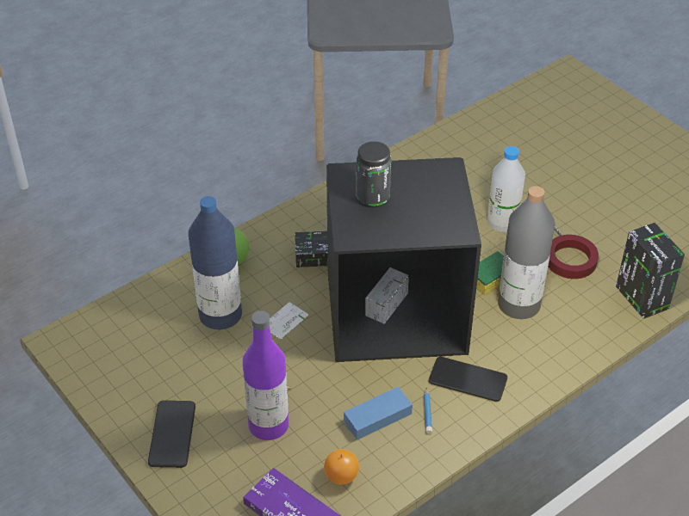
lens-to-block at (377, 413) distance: 2.23 m
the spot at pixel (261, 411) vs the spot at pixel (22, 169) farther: the spot at pixel (22, 169)
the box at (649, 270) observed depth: 2.35 m
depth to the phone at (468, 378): 2.31 m
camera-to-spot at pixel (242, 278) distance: 2.51 m
